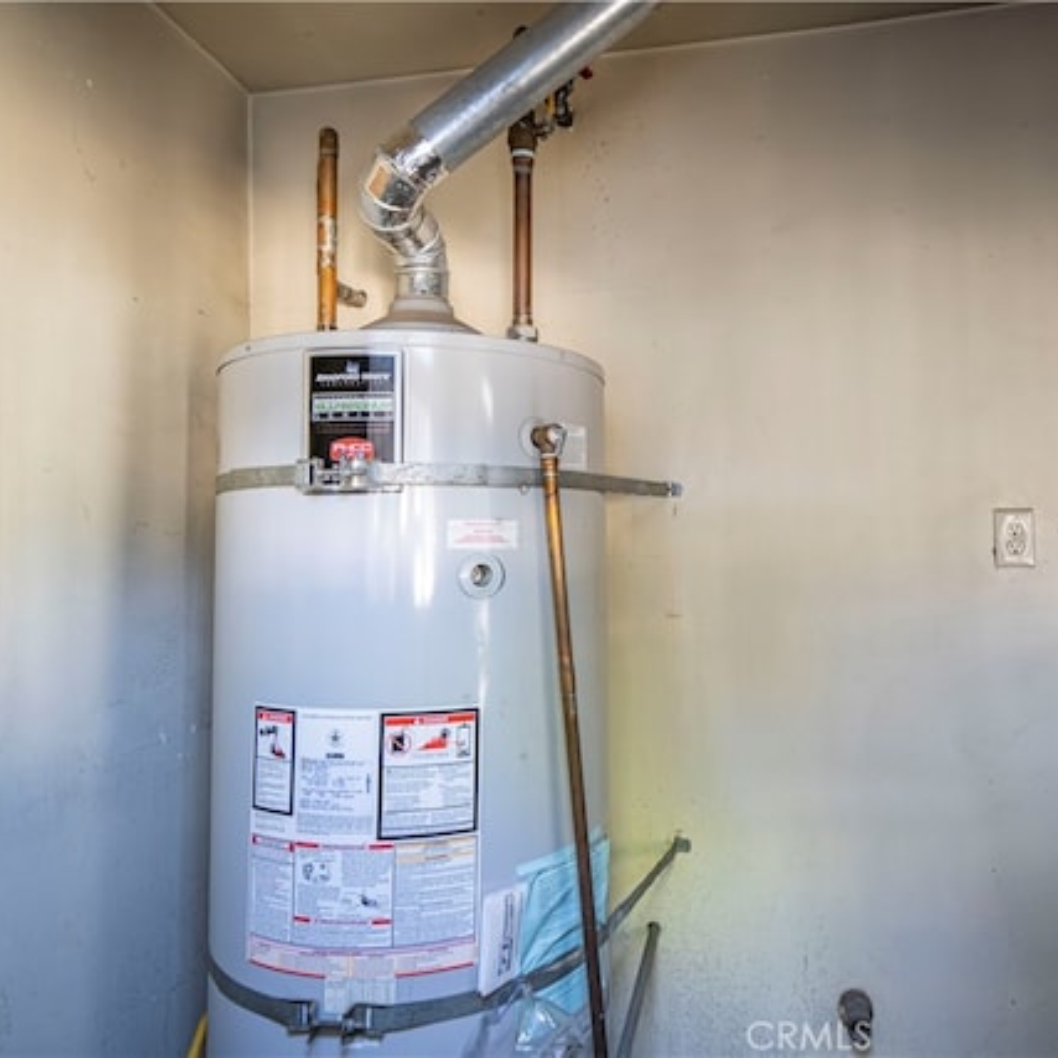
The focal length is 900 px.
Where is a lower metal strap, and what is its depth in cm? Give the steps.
Position in the image: (424, 1009)
Edges: (236, 1004), (687, 851)
Span in pixels = √((687 − 236)² + (1004 − 851)²) = 476 px
Physical span ≈ 61.0 cm
Distance from the camera = focal length × physical span / span in pixels = 900 × 61.0 / 476 = 115.3 cm
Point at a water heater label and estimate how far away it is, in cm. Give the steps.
Position in the image: (362, 846)
Edges: (353, 1002), (370, 712)
Span in pixels = √((370 − 353)² + (1002 − 712)²) = 290 px
Physical span ≈ 37.2 cm
Distance from the camera = focal length × physical span / span in pixels = 900 × 37.2 / 290 = 115.4 cm
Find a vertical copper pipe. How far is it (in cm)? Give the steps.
Position in the image: (524, 226)
Edges: (524, 340), (526, 115)
Span in pixels = √((526 − 524)² + (340 − 115)²) = 225 px
Physical span ≈ 40.0 cm
Distance from the camera = focal length × physical span / span in pixels = 900 × 40.0 / 225 = 160.0 cm
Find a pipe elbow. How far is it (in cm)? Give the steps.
Position in the image: (407, 214)
Edges: (395, 137), (424, 298)
Span in pixels = √((424 − 395)² + (298 − 137)²) = 164 px
Physical span ≈ 24.8 cm
Distance from the camera = focal length × physical span / span in pixels = 900 × 24.8 / 164 = 136.1 cm
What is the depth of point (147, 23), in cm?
150.0
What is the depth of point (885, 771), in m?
1.583
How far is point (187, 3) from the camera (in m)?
1.514
